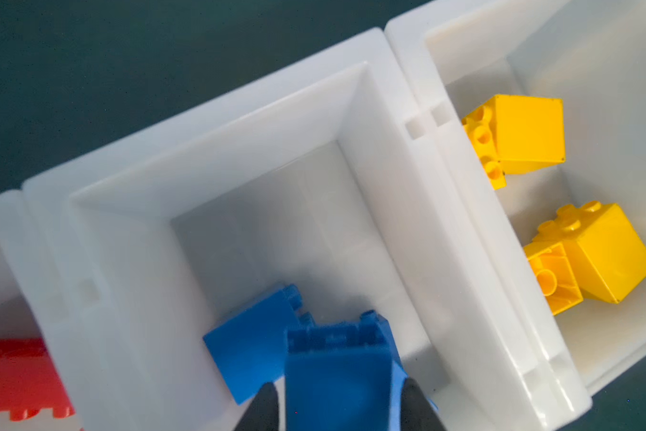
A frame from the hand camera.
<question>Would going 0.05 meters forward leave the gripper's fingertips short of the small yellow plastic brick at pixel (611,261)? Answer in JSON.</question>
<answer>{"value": true}</answer>
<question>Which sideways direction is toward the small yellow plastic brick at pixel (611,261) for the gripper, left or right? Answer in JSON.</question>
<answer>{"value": "right"}</answer>
